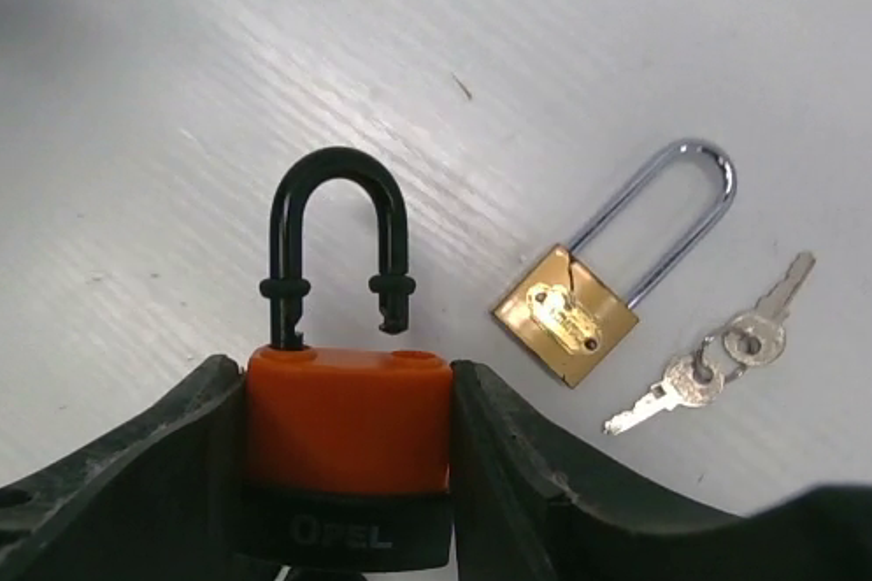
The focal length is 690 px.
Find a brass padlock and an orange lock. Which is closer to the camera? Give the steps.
Brass padlock: at (562, 311), depth ≈ 18.3 cm
Orange lock: at (348, 448), depth ≈ 13.5 cm
Compare the depths: 13.5 < 18.3
Closer: orange lock
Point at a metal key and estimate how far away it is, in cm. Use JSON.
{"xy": [757, 334], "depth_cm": 18.9}
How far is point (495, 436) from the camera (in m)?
0.10
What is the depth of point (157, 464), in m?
0.09
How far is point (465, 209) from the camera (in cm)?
19.4
